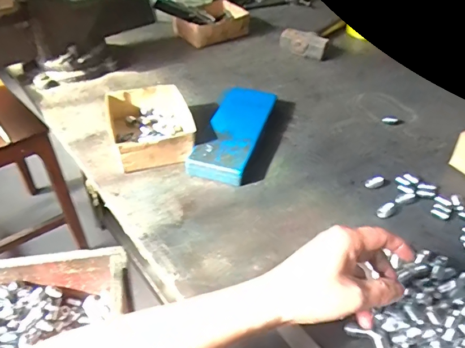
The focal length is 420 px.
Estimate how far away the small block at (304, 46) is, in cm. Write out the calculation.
Edge pixels: (280, 36), (325, 49)
Physical size ≈ 11.0 cm
Size in the image = √((325 − 280)² + (49 − 36)²) = 47 px
Distance from the camera = focal length × physical size ÷ size in the image = 420 × 11.0 ÷ 47 = 98.3 cm
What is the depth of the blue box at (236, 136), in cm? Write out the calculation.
Edge pixels: (249, 89), (211, 180)
Physical size ≈ 16.5 cm
Size in the image = √((249 − 211)² + (180 − 89)²) = 99 px
Distance from the camera = focal length × physical size ÷ size in the image = 420 × 16.5 ÷ 99 = 70.0 cm
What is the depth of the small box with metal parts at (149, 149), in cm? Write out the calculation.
Edge pixels: (112, 133), (193, 118)
Physical size ≈ 13.6 cm
Size in the image = √((193 − 112)² + (133 − 118)²) = 82 px
Distance from the camera = focal length × physical size ÷ size in the image = 420 × 13.6 ÷ 82 = 69.7 cm
